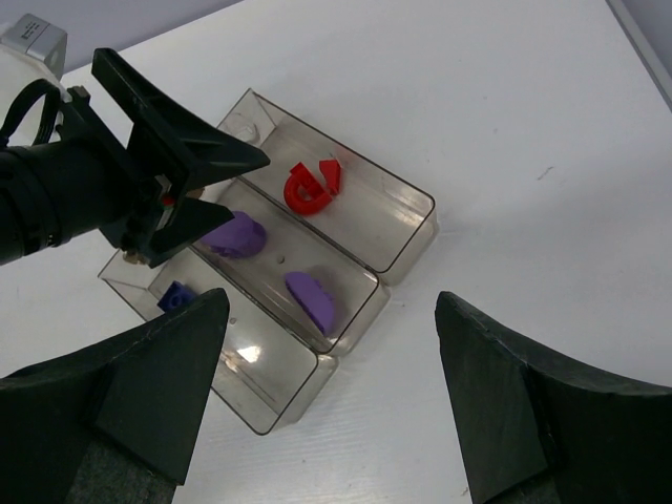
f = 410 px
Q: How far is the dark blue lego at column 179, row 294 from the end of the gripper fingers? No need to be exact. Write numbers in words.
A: thirteen inches
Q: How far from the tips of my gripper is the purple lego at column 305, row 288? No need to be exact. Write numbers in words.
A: nine inches
